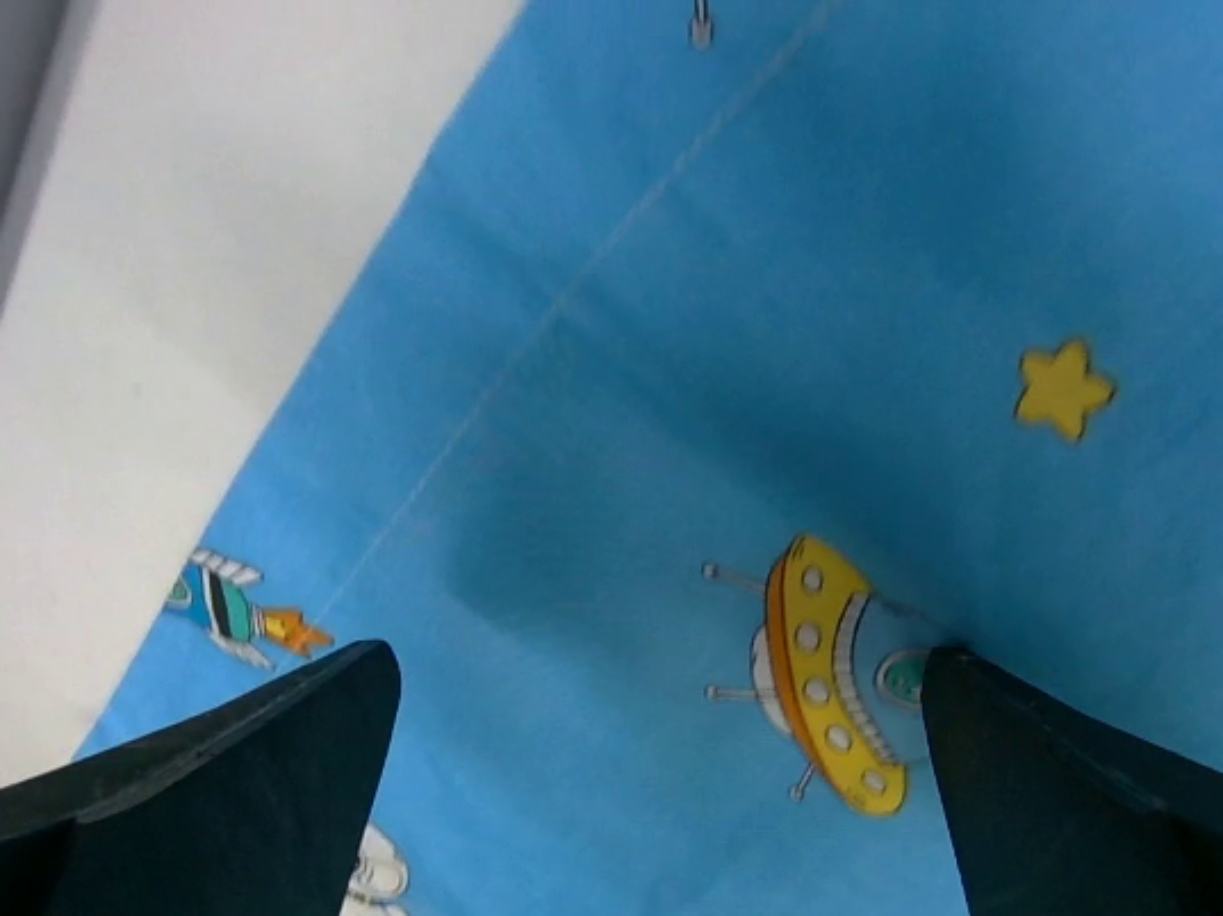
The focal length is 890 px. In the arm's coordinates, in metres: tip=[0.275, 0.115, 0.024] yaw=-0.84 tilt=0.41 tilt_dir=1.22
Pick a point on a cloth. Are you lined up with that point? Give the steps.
Cloth: pixel (998, 329)
Going straight down, the gripper lands at: (672, 630)
Error right in the picture ≈ 0.046 m
Error up in the picture ≈ 0.057 m
Picture right, in the arm's axes = (cos(yaw), sin(yaw)) = (cos(-0.84), sin(-0.84)) = (0.667, -0.745)
Picture up, in the arm's axes = (-sin(yaw), cos(yaw)) = (0.745, 0.667)
Move = error right * picture right + error up * picture up = 0.046 * (0.667, -0.745) + 0.057 * (0.745, 0.667) = (0.073, 0.004) m
Target = tip + move = (0.275, 0.115) + (0.073, 0.004) = (0.348, 0.119) m
Length of the move = sqrt(0.073^2 + 0.004^2) = 0.073 m
Lined up (within 0.02 m)? 0.073 >= 0.02, so no
